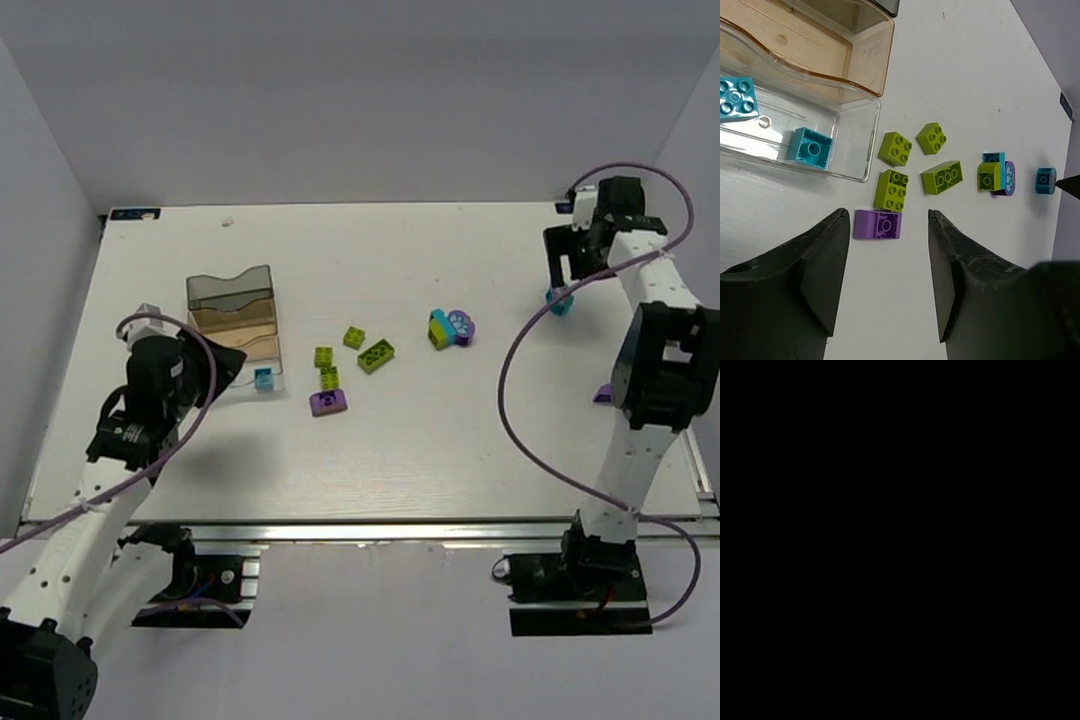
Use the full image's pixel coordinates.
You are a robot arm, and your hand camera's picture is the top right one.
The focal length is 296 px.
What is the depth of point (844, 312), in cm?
33.5
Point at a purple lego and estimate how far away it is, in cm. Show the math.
Position in the image: (876, 224)
Edge pixels: (876, 239), (878, 210)
Span in pixels = sqrt((878 - 876)^2 + (239 - 210)^2) = 29 px
Actual span ≈ 3.4 cm
Depth = focal length * actual span / span in pixels = 296 * 3.4 / 29 = 34.7 cm
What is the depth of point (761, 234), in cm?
26.9
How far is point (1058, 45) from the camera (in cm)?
65.1
